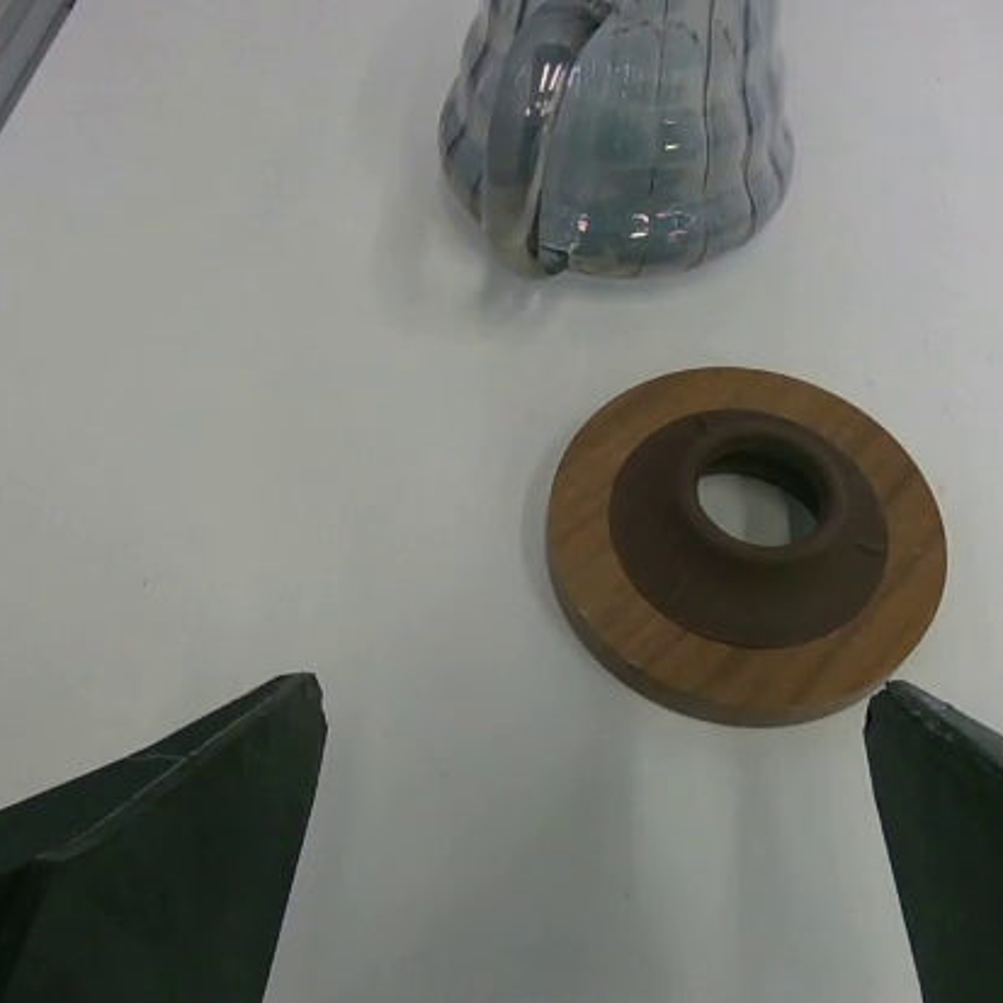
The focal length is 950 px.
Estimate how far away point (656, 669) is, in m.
0.216
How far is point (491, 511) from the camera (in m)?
0.246
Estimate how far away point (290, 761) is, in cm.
13.4
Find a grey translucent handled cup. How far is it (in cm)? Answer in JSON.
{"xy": [615, 139], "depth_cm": 24.6}
